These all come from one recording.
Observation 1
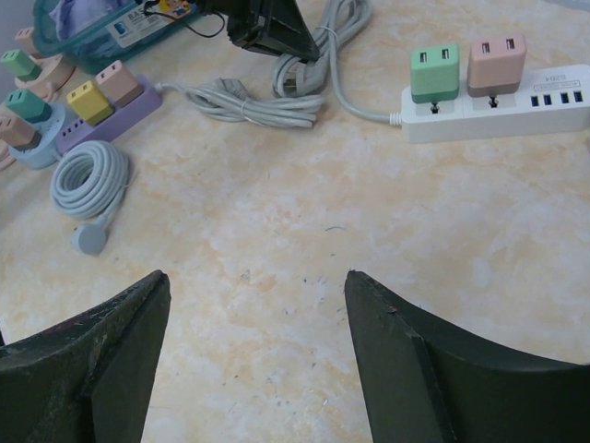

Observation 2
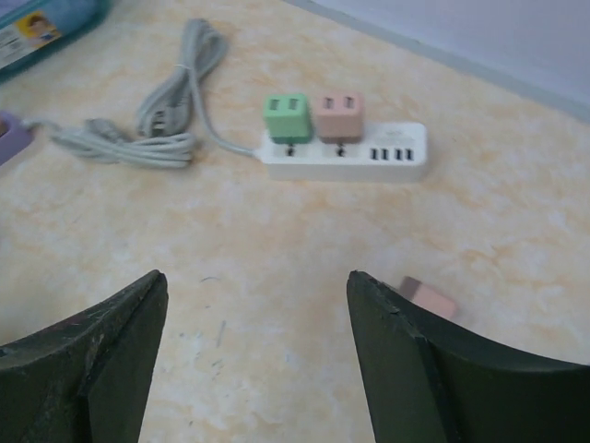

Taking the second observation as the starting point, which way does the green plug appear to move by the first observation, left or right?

Right

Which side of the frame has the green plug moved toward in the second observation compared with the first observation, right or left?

Left

